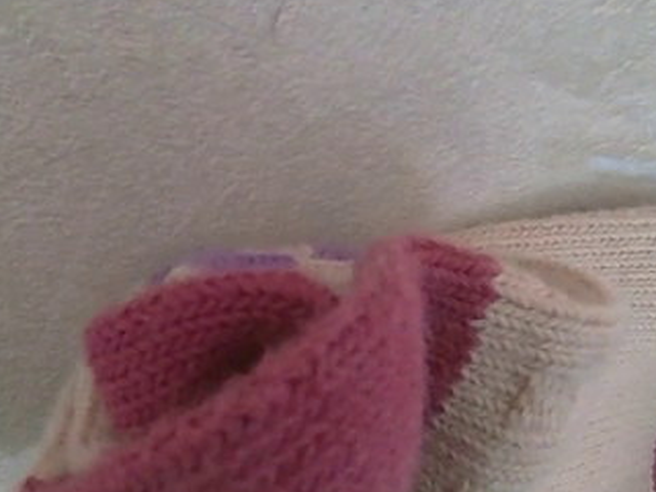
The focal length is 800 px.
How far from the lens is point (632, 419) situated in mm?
131

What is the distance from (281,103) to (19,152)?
0.030 metres

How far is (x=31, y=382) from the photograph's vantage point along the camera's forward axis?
9.3 cm

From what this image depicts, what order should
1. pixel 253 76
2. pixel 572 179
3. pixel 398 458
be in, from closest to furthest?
1. pixel 398 458
2. pixel 253 76
3. pixel 572 179

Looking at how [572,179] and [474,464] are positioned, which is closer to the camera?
[474,464]

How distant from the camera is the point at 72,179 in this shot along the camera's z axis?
0.084 m

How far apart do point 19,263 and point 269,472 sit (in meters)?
0.043

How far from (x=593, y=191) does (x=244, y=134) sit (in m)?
0.055

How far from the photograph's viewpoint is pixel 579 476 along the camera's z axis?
130 mm

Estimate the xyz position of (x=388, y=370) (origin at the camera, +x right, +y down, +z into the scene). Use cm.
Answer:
(0.5, 1.0, 6.5)

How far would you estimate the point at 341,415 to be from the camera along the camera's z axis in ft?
0.199

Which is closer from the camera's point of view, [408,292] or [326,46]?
[408,292]

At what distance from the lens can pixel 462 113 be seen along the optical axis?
0.104m

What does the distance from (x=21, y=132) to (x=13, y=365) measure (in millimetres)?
29

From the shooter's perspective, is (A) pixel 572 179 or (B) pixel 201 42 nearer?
(B) pixel 201 42

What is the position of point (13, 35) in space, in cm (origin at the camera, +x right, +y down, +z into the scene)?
(-3.1, -2.1, 7.5)

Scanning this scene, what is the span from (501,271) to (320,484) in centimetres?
2.7

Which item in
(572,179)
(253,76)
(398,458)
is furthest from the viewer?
(572,179)

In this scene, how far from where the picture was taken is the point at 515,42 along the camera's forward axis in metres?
0.102

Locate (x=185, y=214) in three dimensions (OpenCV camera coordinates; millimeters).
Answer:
(-17, -4, 93)

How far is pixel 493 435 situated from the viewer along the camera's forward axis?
0.080 metres

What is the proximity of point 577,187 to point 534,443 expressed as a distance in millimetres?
48

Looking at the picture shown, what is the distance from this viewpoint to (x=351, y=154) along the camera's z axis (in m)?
0.099
